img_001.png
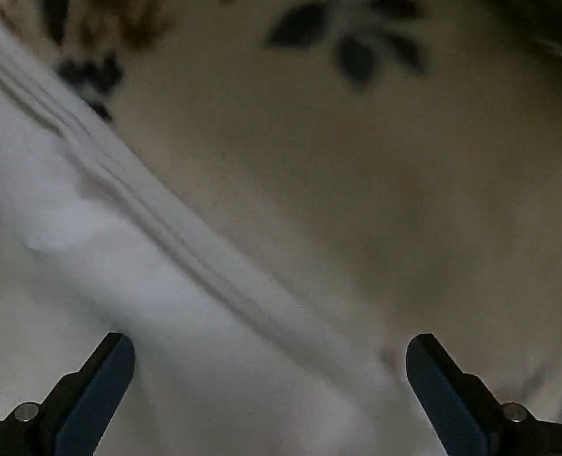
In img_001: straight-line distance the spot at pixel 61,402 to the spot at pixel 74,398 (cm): 0.4
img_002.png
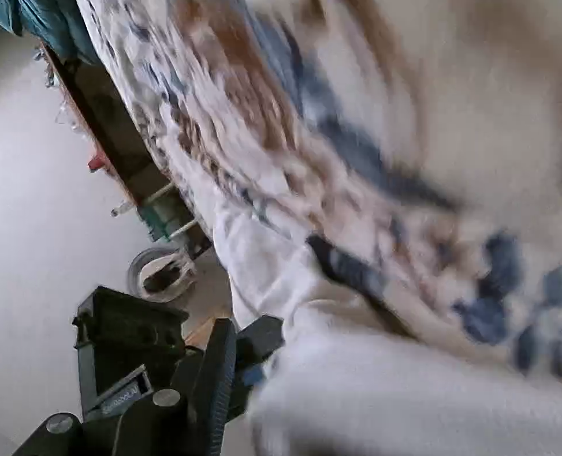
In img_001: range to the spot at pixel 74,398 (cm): 7.1
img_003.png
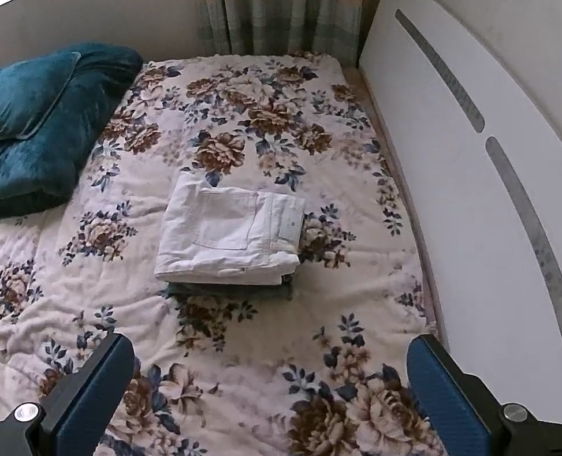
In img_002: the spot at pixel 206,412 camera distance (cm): 7.7
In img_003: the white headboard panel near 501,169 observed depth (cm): 67.7
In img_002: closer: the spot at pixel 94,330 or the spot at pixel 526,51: spot at pixel 526,51
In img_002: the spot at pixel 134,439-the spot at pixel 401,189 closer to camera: spot at pixel 134,439
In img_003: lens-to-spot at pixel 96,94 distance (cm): 120.4
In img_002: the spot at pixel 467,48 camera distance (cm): 5.0
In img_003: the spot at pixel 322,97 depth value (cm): 133.6
